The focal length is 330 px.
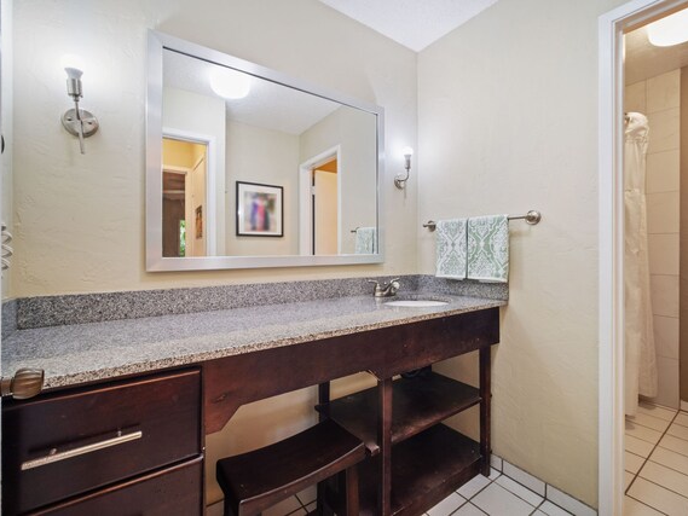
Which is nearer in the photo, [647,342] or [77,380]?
[77,380]

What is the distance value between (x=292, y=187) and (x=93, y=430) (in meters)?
1.16

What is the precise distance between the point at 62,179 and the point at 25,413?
2.62 ft

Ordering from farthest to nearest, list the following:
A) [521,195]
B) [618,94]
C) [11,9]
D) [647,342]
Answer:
[647,342], [521,195], [618,94], [11,9]

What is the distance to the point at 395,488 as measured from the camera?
1.37 m

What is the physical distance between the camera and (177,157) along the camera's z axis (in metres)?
1.29

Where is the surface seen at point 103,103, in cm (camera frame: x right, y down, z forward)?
(-83, -54, 116)

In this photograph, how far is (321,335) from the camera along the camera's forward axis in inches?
38.7

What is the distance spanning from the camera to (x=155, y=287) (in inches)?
49.1

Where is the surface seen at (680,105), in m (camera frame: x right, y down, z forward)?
(2.30, -1.04, 2.15)

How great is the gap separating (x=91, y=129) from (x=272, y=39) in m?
0.87

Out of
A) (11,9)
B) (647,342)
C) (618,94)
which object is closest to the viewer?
(11,9)

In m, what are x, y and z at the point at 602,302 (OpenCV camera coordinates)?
(1.03, 0.18, 1.26)

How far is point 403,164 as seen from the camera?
6.45 feet

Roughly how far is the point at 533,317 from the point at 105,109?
193cm

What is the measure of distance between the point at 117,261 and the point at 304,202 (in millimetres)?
799

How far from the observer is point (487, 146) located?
1.68m

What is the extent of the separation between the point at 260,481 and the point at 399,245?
4.49 ft

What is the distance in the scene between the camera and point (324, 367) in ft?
3.40

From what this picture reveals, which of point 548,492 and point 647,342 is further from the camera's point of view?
point 647,342

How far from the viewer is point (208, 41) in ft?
4.50

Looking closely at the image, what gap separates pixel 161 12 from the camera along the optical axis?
1.27 m
